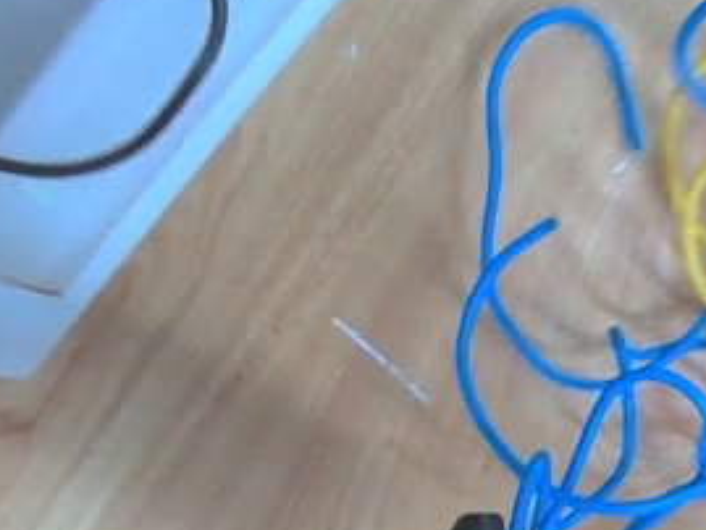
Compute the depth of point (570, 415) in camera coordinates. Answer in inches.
Approximately 8.1 in
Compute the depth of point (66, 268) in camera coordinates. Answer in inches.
Approximately 6.4 in
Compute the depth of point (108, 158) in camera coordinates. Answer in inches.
Approximately 5.8 in
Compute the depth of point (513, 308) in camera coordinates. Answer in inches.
Approximately 7.9 in
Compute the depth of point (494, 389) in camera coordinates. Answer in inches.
Approximately 8.1 in
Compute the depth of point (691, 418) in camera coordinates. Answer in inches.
Approximately 8.1 in
